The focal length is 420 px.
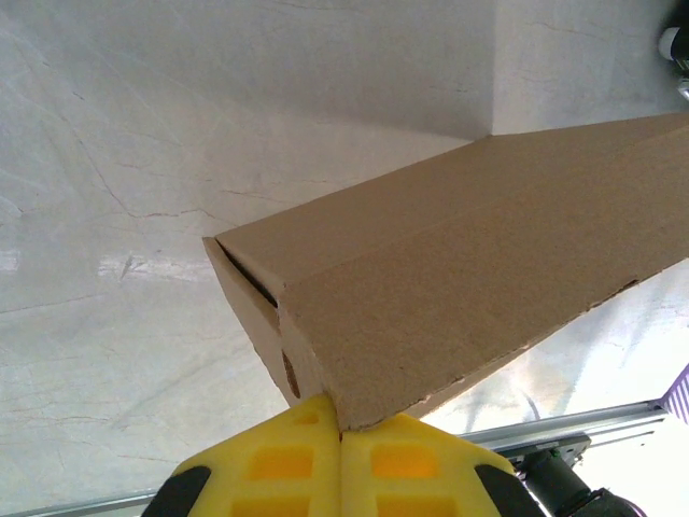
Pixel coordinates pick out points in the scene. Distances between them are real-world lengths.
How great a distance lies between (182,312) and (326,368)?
201 millimetres

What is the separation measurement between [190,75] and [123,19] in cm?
3.4

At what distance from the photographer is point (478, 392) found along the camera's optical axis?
1.453 feet

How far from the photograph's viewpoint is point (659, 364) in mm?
597

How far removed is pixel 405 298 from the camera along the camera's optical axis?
9.7cm

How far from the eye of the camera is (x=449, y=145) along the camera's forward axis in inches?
10.89

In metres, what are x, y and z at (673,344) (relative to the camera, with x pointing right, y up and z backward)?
(0.465, -0.117, -0.581)

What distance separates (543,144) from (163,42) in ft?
0.596

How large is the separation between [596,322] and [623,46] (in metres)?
0.294

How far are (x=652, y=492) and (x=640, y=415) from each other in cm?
18.2

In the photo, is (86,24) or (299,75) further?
(299,75)

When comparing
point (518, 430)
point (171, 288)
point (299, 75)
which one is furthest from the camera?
point (518, 430)

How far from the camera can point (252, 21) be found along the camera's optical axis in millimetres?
199

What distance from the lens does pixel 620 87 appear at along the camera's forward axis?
310 mm

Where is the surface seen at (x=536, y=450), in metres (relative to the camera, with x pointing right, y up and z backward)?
(0.263, -0.253, -0.555)

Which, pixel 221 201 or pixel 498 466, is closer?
pixel 498 466

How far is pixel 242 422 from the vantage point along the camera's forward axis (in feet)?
1.079

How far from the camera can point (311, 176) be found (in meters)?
0.250

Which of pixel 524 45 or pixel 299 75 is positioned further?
pixel 524 45

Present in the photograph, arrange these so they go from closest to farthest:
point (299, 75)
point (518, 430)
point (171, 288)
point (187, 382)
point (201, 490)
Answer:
point (201, 490) → point (299, 75) → point (171, 288) → point (187, 382) → point (518, 430)

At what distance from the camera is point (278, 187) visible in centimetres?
24.5

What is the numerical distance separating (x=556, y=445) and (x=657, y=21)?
507 millimetres

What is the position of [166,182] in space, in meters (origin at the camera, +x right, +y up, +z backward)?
(-0.090, 0.040, -0.220)
